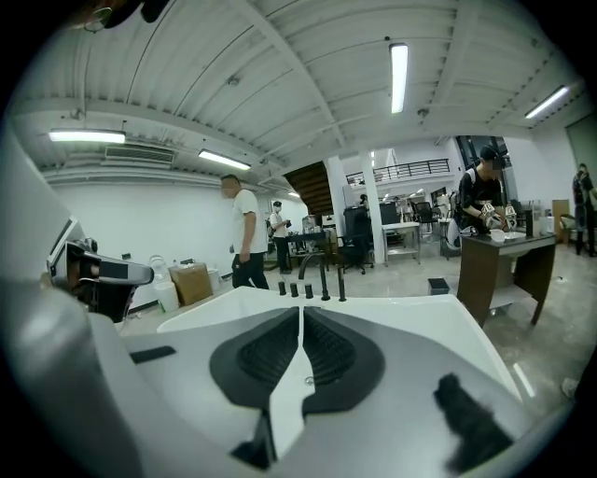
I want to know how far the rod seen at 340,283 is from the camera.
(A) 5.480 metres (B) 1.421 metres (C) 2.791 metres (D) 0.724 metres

(D)

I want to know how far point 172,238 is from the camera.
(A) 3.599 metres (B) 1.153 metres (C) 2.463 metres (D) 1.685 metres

(C)

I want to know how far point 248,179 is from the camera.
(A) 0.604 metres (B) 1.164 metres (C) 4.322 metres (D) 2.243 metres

(C)

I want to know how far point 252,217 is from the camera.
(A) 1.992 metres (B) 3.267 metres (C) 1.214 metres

(C)

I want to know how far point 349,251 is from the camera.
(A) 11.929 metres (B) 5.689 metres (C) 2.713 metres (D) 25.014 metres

(C)

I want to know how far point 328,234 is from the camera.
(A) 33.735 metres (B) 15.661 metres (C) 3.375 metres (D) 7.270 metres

(C)

